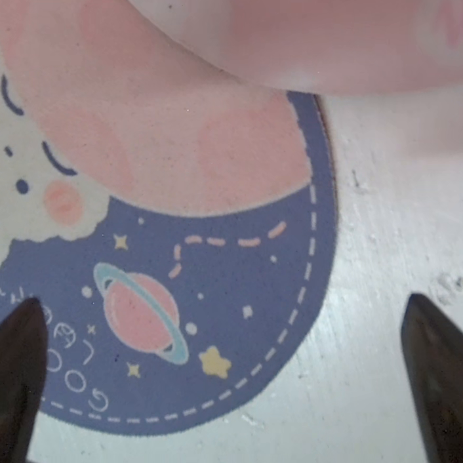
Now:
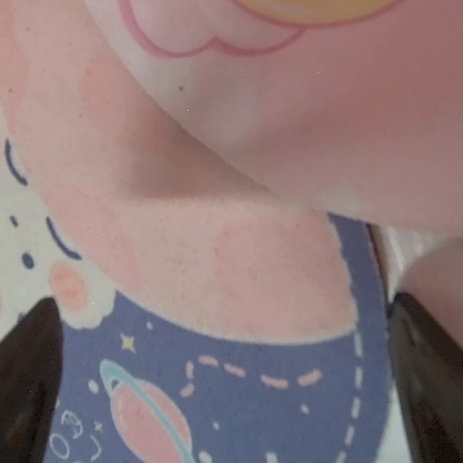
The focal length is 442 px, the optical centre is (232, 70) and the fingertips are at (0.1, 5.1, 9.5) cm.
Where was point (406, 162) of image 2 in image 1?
[341, 46]
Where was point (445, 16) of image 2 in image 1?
out of view
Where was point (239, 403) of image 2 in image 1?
[220, 269]
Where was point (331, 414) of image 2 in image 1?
[293, 257]
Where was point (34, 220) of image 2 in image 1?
[29, 146]
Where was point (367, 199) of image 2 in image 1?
[314, 76]
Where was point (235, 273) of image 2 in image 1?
[215, 157]
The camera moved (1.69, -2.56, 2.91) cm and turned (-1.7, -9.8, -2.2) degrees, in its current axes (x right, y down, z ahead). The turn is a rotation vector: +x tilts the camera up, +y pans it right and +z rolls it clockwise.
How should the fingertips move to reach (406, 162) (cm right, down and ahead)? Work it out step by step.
In image 1: (341, 46)
Lens distortion: small
Corrected for the turn = (341, 46) rotated by (1.7, 9.8, 2.2) degrees = (427, 37)
Disparity in y = 37 - 162 = -125 px
Pixels from centre = 37 - 70 = -33 px
Depth = (focal length * move down - pixels from centre * move ahead) / disparity = (442 * (-2.56) - (-33) * 2.91) / (-125) = (-1131.52 - (-96.03)) / (-125) = -1035.49 / (-125) = 8.3 cm
Right of the camera = (x - centre x) * depth / focal length = (406 - 232) * 8.3 / 442 = 3.3 cm
Down from the camera = (y - centre y) * depth / focal length = (162 - 70) * 8.3 / 442 = 1.7 cm
Offset = (right, down, depth) - fingertips = (3.3, 1.7, 8.3) - (0.1, 5.1, 9.5) = (3.2, -3.4, -1.2) cm
If I closed now, would that point be between the fingertips? no
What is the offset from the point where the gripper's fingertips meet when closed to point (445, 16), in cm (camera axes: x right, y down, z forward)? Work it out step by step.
In image 1: out of view, so can't triangulate
Depth: about 8.1 cm
Right of the camera = (x - centre x) * depth / focal length = (445 - 232) * 8.1 / 442 = 3.9 cm
Down from the camera = (y - centre y) * depth / focal length = (16 - 70) * 8.1 / 442 = -1.0 cm
Offset = (right, down, depth) - fingertips = (3.9, -1.0, 8.1) - (0.1, 5.1, 9.5) = (3.8, -6.1, -1.4) cm
If I closed now, would that point be between the fingertips? no
